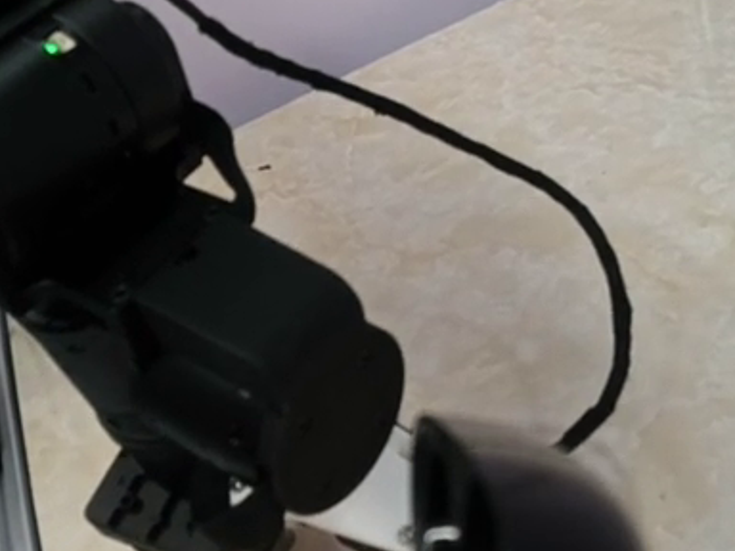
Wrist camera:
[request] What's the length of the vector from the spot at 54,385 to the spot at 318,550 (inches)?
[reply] About 9.9 inches.
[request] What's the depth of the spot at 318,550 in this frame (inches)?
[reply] Looks like 17.2 inches.
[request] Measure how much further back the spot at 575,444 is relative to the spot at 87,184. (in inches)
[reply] That's about 7.5 inches.
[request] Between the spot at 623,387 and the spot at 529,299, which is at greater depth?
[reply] I think the spot at 529,299.
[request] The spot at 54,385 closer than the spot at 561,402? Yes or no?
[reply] No
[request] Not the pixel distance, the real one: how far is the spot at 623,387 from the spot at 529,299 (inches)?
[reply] Straight line: 3.5 inches.
